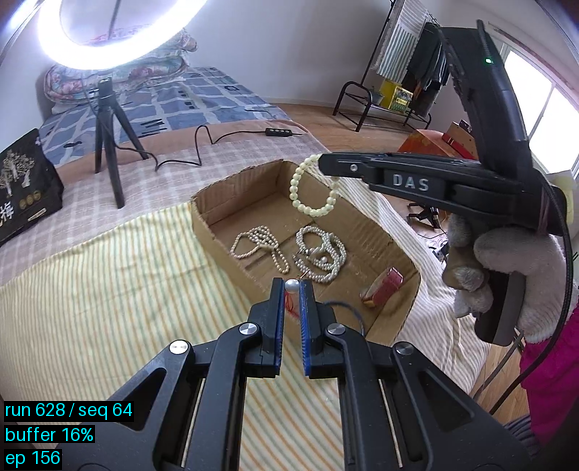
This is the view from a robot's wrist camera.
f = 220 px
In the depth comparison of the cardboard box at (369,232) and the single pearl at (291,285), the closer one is the single pearl.
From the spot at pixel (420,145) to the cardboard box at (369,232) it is 57.2 inches.
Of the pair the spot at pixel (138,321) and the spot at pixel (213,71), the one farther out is the spot at pixel (213,71).
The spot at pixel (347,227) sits 12.1 inches from the camera.
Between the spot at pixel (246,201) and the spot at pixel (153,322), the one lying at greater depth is the spot at pixel (246,201).
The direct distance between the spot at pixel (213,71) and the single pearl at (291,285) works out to 54.9 inches.
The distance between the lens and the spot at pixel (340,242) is 12.5 inches.
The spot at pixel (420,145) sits 52.2 inches from the camera.
